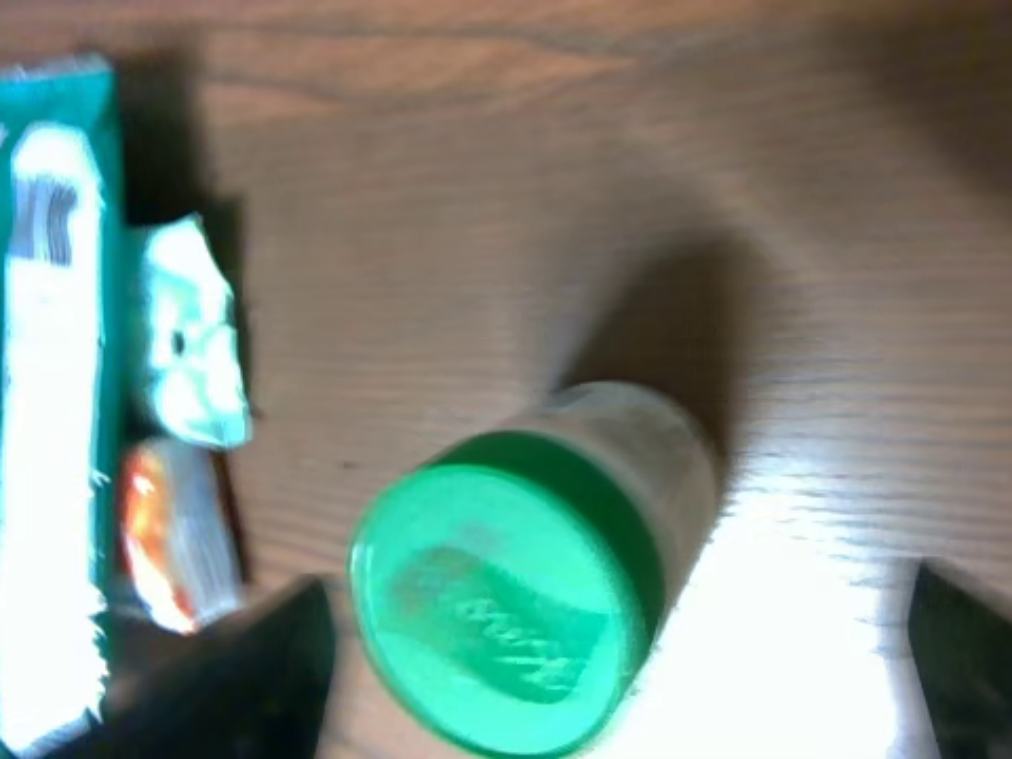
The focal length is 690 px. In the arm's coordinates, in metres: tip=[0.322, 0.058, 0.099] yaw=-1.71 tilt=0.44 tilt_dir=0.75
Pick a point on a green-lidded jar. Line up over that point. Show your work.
Green-lidded jar: at (526, 547)
Going straight down, the gripper lands at: (739, 443)
Gap right in the image ≈ -0.026 m
Gap up in the image ≈ -0.003 m
Image right, in the arm's axes = (cos(yaw), sin(yaw)) = (cos(-1.71), sin(-1.71)) = (-0.139, -0.990)
Image up, in the arm's axes = (-sin(yaw), cos(yaw)) = (0.990, -0.139)
Move = gap right × image right + gap up × image up = -0.026 × (-0.139, -0.990) + (-0.003) × (0.990, -0.139) = (0.001, 0.026) m
Goal = tip + move = (0.322, 0.058) + (0.001, 0.026) = (0.323, 0.084) m
Distance to move = √(0.001² + 0.026²) = 0.026 m
Already lined up (within 0.02 m)? 0.026 ≥ 0.02, so no
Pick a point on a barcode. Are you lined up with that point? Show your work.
Barcode: at (45, 199)
Going straight down, the gripper lands at: (739, 443)
Gap right in the image ≈ -0.223 m
Gap up in the image ≈ 0.071 m
Image right, in the arm's axes = (cos(yaw), sin(yaw)) = (cos(-1.71), sin(-1.71)) = (-0.139, -0.990)
Image up, in the arm's axes = (-sin(yaw), cos(yaw)) = (0.990, -0.139)
Move = gap right × image right + gap up × image up = -0.223 × (-0.139, -0.990) + 0.071 × (0.990, -0.139) = (0.101, 0.211) m
Goal = tip + move = (0.322, 0.058) + (0.101, 0.211) = (0.423, 0.269) m
Distance to move = √(0.101² + 0.211²) = 0.234 m
Lined up (within 0.02 m)? 0.234 ≥ 0.02, so no
